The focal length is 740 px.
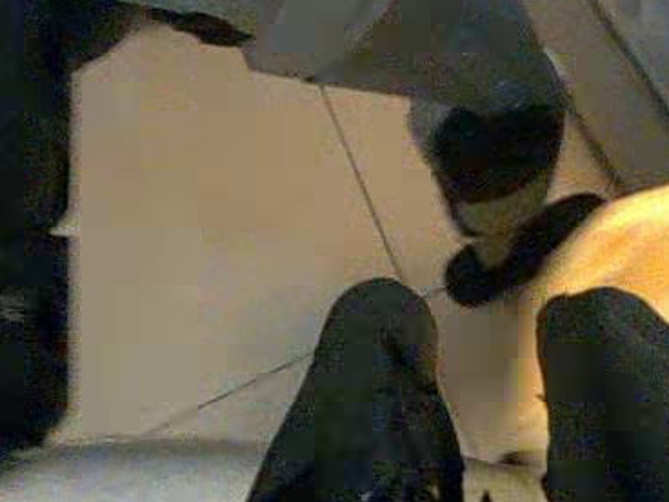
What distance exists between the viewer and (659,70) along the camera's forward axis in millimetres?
500

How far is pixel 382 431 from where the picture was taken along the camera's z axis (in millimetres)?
69

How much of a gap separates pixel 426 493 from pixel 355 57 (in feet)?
0.894

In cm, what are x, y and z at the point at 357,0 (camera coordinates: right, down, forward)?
(0.9, -9.8, 28.9)

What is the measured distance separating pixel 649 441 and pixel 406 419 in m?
0.023

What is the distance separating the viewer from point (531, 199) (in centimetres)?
51.0

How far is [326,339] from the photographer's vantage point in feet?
0.285

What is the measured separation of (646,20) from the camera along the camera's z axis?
1.546 ft

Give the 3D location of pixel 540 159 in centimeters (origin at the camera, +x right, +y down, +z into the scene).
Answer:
(13.6, -6.1, 47.2)

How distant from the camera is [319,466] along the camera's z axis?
0.066 metres

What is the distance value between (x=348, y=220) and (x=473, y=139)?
0.399 m

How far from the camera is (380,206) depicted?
0.832 meters

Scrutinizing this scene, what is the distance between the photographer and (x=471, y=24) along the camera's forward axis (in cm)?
34.3

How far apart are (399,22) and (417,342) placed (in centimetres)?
24.8

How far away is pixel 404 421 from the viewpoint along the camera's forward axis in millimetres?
72

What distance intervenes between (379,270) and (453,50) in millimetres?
476

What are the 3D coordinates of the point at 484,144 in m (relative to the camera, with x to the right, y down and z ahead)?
(0.095, -0.067, 0.457)
